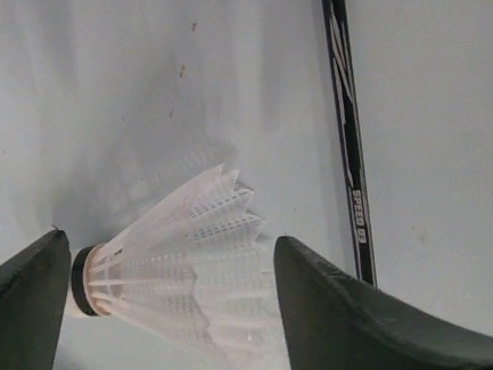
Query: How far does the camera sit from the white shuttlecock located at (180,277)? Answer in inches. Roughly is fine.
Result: ~6 in.
